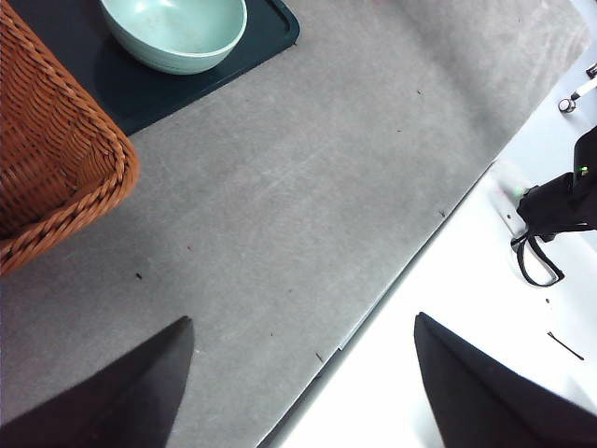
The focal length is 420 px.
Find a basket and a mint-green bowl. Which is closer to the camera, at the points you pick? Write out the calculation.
Basket: at (47, 159), depth ≈ 31.0 cm
Mint-green bowl: at (173, 32), depth ≈ 40.4 cm
Comparison: 31.0 < 40.4
Answer: basket
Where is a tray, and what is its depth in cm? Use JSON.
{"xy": [141, 89], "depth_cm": 37.0}
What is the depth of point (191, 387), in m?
0.308
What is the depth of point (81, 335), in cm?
29.1
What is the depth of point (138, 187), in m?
0.342
